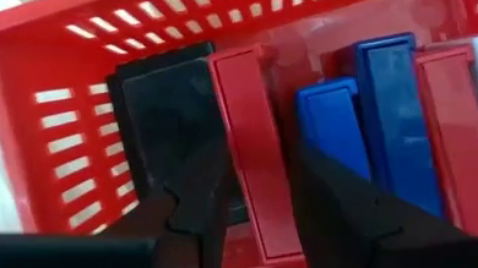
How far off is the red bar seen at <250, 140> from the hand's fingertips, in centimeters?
1.1 cm
